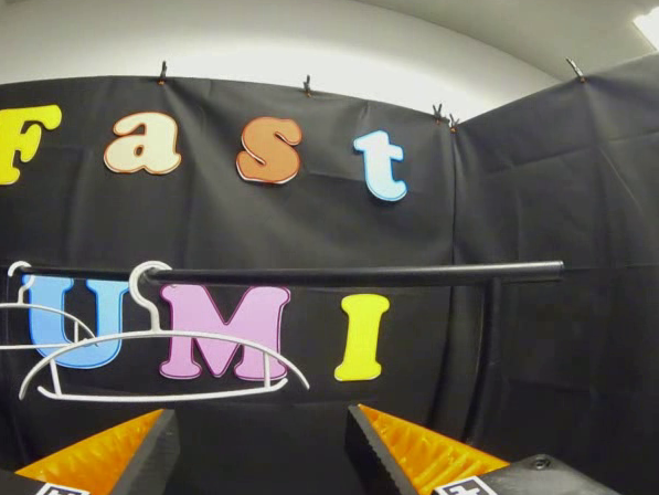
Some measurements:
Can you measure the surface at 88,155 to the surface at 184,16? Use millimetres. Around 1132 millimetres, point to point.
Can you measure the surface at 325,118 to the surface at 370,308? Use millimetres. Around 756 millimetres, point to point.
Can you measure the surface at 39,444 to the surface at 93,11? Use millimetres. Around 2119 millimetres, point to point.
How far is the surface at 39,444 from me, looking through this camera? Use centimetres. Maybe 66.4 centimetres.
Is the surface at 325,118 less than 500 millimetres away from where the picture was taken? nope
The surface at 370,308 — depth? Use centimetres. That's 111.0 centimetres.
